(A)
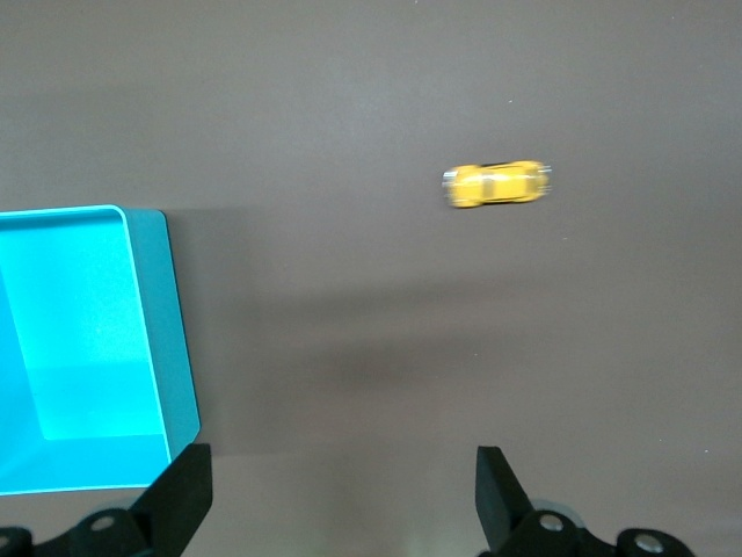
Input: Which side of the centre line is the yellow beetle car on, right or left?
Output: Right.
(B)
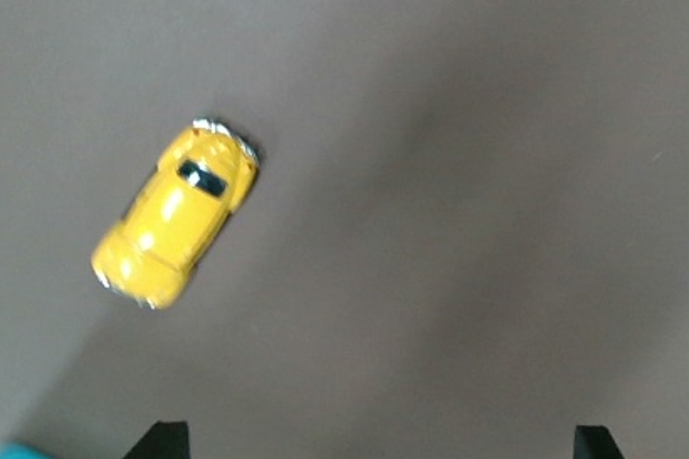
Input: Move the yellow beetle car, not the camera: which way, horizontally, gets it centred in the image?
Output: Right.
